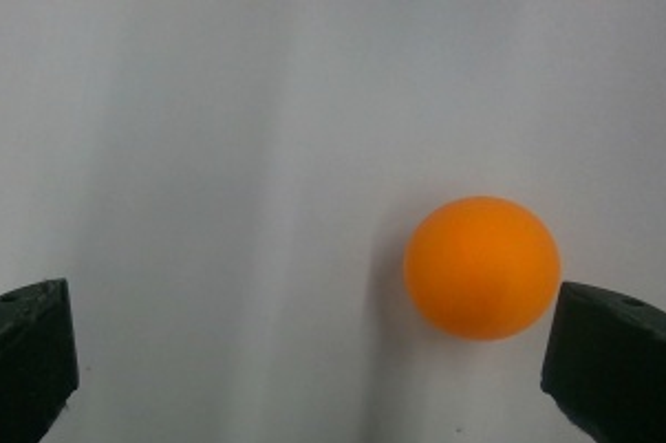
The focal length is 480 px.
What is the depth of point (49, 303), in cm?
7.7
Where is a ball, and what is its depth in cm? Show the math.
Position in the image: (481, 265)
Edge pixels: (481, 197), (481, 340)
Span in pixels = 340 - 197 = 143 px
Physical span ≈ 3.9 cm
Distance = focal length × physical span / span in pixels = 480 × 3.9 / 143 = 13.1 cm
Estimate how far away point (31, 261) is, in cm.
18.8
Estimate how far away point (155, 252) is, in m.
0.179
